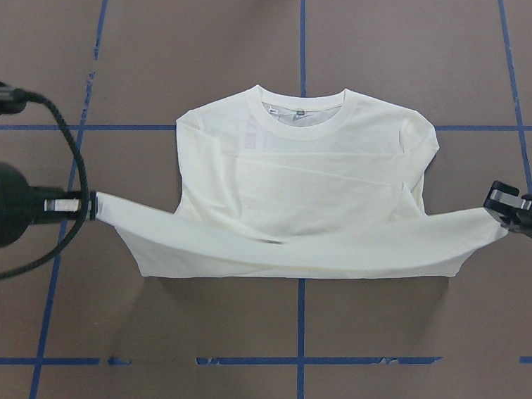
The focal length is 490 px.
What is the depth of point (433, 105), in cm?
91.7
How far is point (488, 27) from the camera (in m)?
0.982
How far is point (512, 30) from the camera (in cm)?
98.0
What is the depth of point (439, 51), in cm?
96.5
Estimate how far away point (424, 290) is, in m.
0.795
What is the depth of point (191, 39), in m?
0.972
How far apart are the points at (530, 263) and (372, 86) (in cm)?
41.9
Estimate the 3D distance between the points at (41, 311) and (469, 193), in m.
0.729
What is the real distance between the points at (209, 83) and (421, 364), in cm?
61.8
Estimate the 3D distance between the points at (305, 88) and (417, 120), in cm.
21.7
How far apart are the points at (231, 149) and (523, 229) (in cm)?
55.2
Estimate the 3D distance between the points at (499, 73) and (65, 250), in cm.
84.2
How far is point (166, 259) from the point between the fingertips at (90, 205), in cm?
19.1
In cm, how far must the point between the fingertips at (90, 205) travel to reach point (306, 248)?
26.4
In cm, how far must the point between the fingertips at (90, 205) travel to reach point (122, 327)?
31.3
